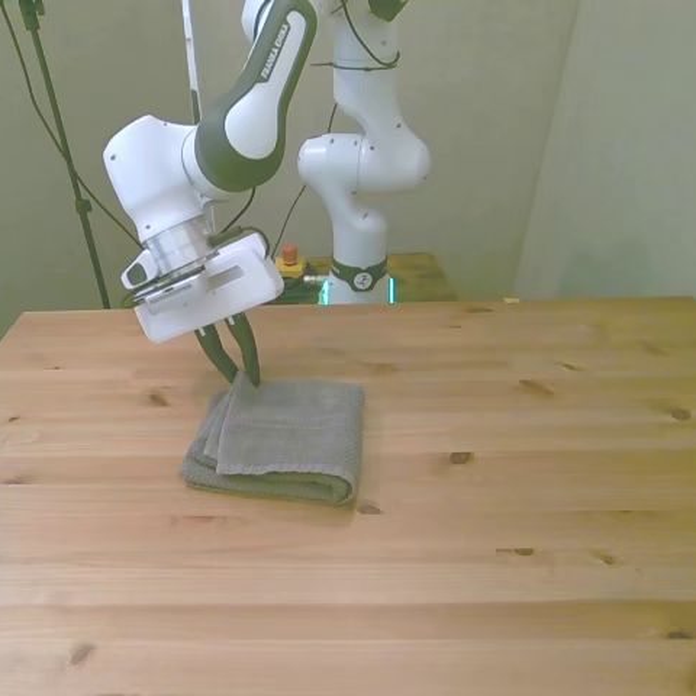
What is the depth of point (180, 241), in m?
0.67
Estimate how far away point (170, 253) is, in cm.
67.1
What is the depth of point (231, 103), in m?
0.61
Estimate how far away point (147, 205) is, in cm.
66.0
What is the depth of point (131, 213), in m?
0.68
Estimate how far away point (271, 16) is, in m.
0.65
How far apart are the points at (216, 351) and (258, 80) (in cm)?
32.4
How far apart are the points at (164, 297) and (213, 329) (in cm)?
7.5
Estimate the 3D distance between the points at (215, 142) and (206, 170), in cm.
3.6
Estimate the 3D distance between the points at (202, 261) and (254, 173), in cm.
12.8
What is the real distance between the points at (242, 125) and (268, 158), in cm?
4.4
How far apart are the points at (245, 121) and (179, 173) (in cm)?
11.1
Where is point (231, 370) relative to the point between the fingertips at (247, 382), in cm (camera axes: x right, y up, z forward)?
-2.1, 1.5, 0.0
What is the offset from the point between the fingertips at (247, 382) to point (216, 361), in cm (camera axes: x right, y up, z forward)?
-3.9, 2.7, -1.0
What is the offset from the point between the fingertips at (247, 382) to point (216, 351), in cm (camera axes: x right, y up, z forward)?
-3.9, 4.0, -1.6
